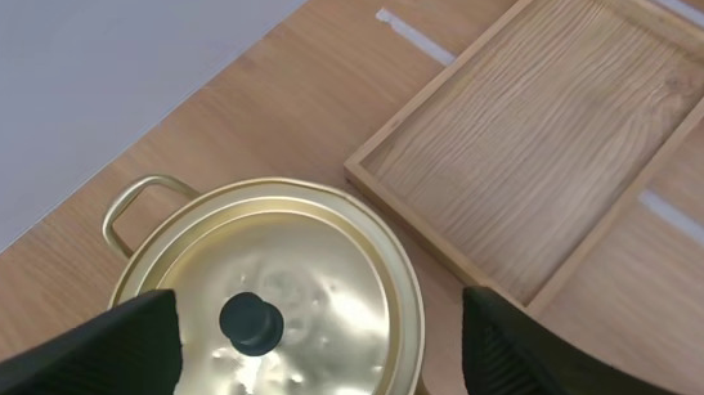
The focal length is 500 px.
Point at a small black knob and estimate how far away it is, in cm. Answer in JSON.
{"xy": [251, 322], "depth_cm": 23.2}
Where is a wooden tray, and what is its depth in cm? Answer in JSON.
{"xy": [516, 157], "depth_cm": 35.6}
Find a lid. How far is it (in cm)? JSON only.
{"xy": [294, 283], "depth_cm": 26.4}
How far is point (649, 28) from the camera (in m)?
0.39
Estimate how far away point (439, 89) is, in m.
0.37
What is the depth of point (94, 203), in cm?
37.4
